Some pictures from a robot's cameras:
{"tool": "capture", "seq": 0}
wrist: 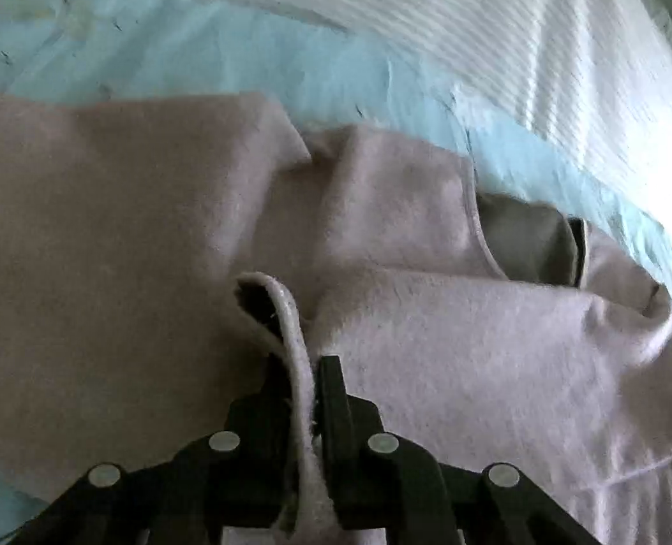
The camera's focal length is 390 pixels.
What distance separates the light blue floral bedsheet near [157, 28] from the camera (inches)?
Seen from the camera, the light blue floral bedsheet near [157, 28] lies at a depth of 8.5 inches.
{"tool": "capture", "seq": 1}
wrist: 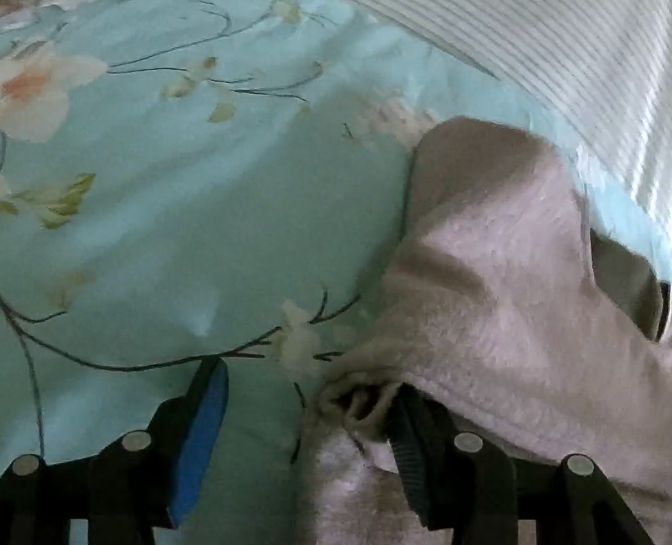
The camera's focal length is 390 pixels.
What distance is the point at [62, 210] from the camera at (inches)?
From the lens, the point at [62, 210] is about 5.2 inches away.
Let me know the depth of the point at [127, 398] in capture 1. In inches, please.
The point at [127, 398] in capture 1 lies at roughly 4.5 inches from the camera.
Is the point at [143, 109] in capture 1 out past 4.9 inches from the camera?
yes
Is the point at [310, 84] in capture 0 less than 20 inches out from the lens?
yes
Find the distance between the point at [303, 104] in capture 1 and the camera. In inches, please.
The distance from the camera to the point at [303, 104] in capture 1 is 8.6 inches.
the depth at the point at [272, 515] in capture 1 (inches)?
From the look of it, the point at [272, 515] in capture 1 is 4.4 inches from the camera.
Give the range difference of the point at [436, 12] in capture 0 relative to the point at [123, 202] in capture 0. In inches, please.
The camera's distance to the point at [436, 12] in capture 0 is greater than its distance to the point at [123, 202] in capture 0 by 6.2 inches.
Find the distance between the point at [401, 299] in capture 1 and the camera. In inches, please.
The point at [401, 299] in capture 1 has a depth from the camera of 5.4 inches.
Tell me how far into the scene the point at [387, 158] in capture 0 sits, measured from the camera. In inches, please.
The camera is separated from the point at [387, 158] in capture 0 by 9.0 inches.
